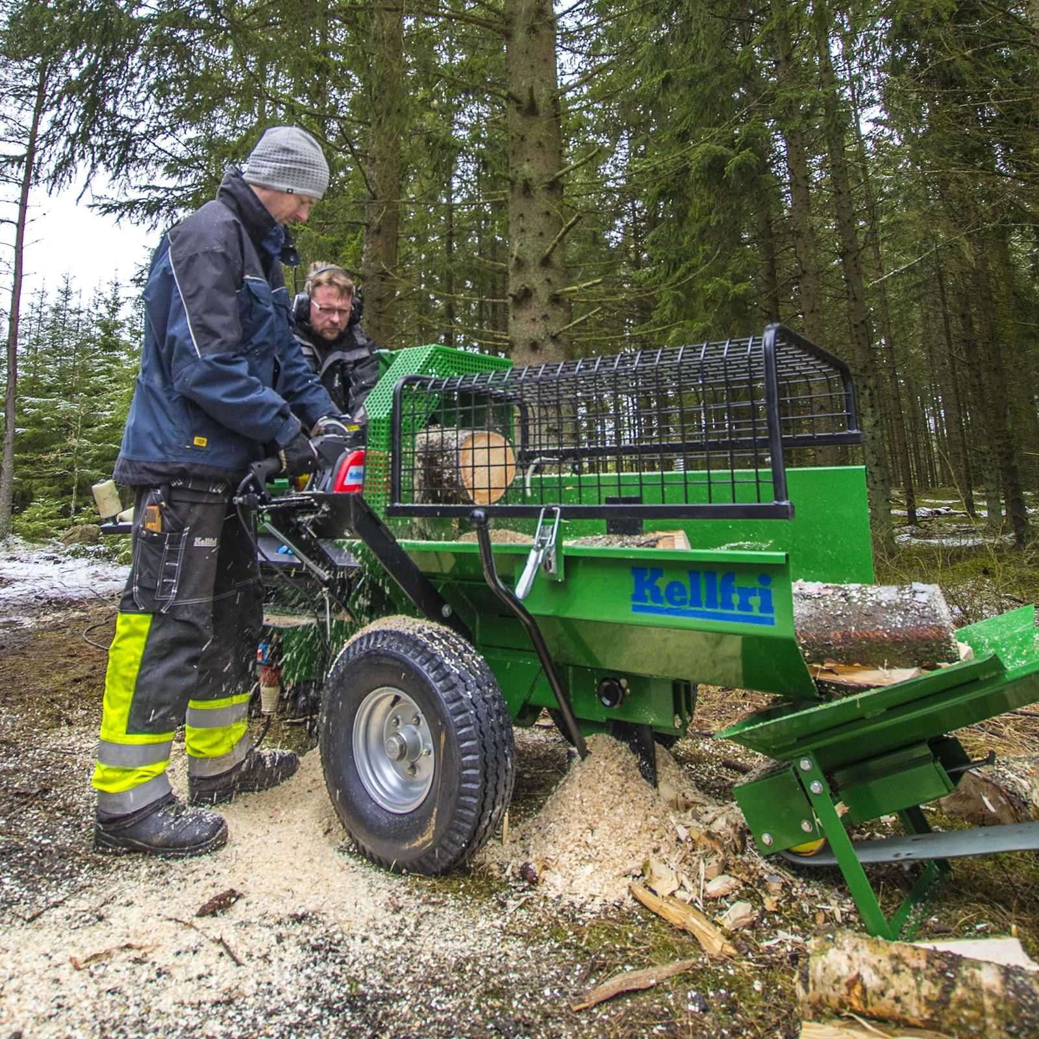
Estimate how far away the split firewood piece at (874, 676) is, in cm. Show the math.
Edge pixels: (810, 668), (923, 672)
Actual span ~ 34.7 cm
Apparent span = sqrt((923 - 810)**2 + (672 - 668)**2) = 113 px
Focal length ~ 740 px
Depth = focal length * actual span / apparent span = 740 * 34.7 / 113 = 227.2 cm
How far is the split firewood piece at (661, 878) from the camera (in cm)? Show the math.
Edge pixels: (644, 862), (677, 890)
Actual span ~ 12.9 cm
Apparent span = sqrt((677 - 644)**2 + (890 - 862)**2) = 43 px
Depth = focal length * actual span / apparent span = 740 * 12.9 / 43 = 222.0 cm
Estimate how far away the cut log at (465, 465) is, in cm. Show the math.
Edge pixels: (414, 465), (516, 465)
Actual span ~ 38.1 cm
Apparent span = 516 - 414 = 102 px
Depth = focal length * actual span / apparent span = 740 * 38.1 / 102 = 276.4 cm
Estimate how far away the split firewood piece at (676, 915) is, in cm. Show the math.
Edge pixels: (636, 882), (733, 957)
Actual span ~ 33.5 cm
Apparent span = sqrt((733 - 636)**2 + (957 - 882)**2) = 123 px
Depth = focal length * actual span / apparent span = 740 * 33.5 / 123 = 201.5 cm
